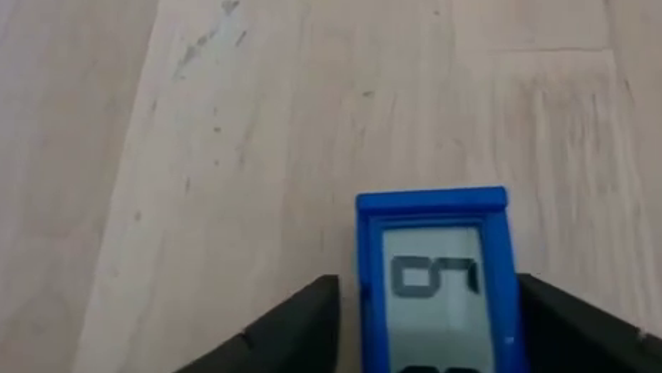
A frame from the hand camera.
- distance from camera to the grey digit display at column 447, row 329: 8.5 cm
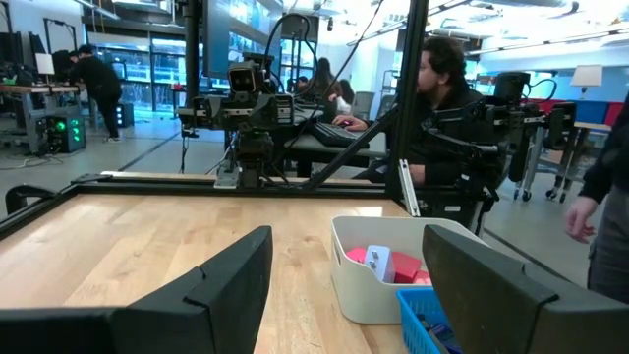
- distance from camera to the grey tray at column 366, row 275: 34.5 cm
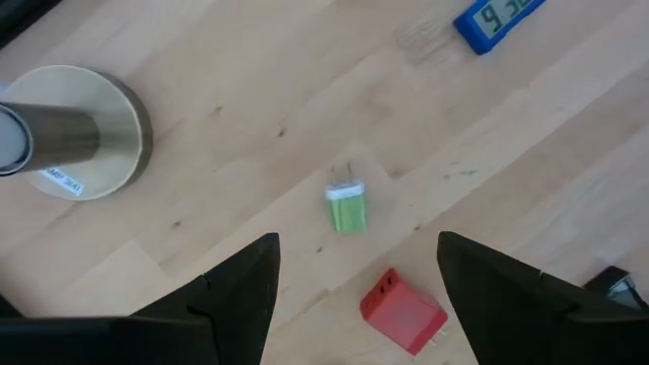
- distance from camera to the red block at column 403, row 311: 25.5 cm
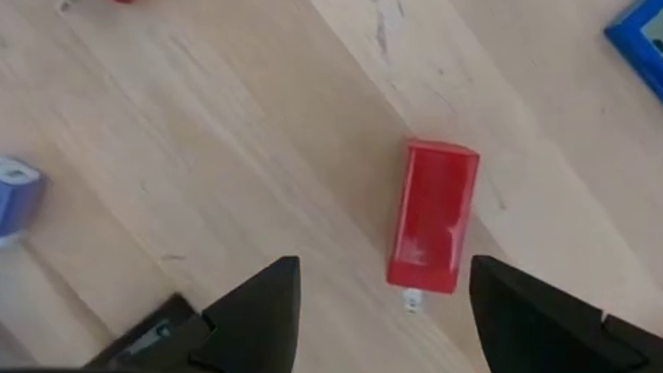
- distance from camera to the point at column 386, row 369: 23.8 cm
